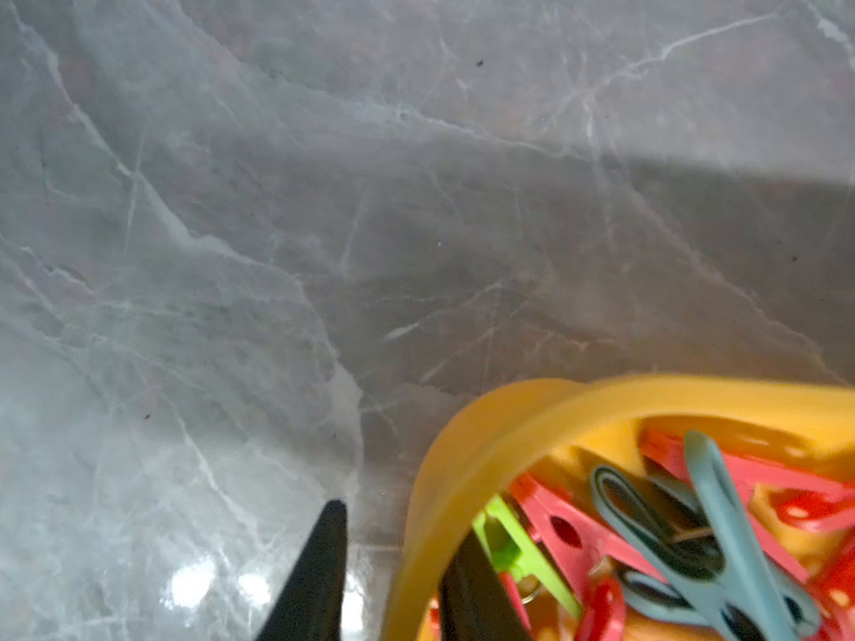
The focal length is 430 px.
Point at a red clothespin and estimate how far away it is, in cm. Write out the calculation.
Location: (577, 540)
Endpoints: (555, 564), (598, 520)
Size in the image = √((598 − 555)² + (564 − 520)²) = 62 px
True size ≈ 1.5 cm
Depth = focal length × true size / size in the image = 430 × 1.5 / 62 = 10.4 cm
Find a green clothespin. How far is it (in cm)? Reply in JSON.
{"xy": [521, 559], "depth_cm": 11.1}
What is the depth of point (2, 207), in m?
0.132
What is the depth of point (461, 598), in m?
0.071
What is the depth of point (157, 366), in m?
0.132
